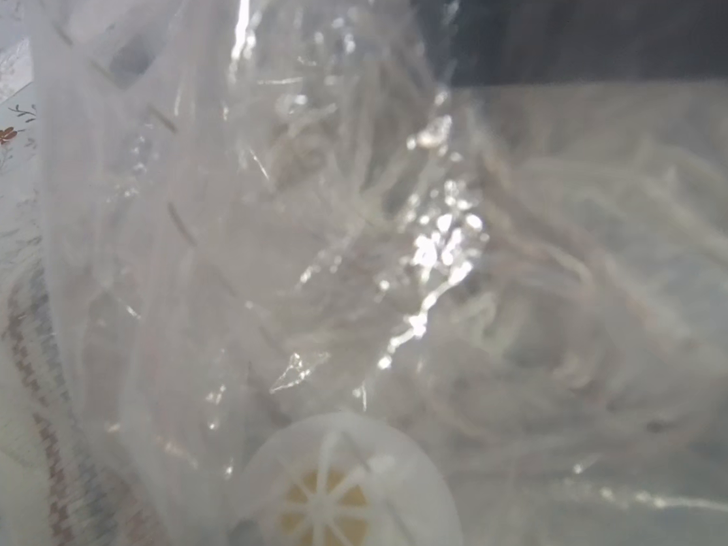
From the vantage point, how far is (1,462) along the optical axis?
0.513 ft

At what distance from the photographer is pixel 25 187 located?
232 mm

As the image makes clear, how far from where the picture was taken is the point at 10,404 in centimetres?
16.9

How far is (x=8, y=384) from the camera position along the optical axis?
17.3 centimetres

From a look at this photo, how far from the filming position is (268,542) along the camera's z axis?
13.3cm

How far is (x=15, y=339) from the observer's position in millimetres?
184

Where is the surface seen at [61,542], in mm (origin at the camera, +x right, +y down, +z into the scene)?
(-118, 101, 145)

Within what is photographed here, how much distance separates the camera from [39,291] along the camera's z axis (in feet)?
0.647

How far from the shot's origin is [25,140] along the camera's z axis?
0.252 metres

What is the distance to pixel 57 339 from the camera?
0.185 metres
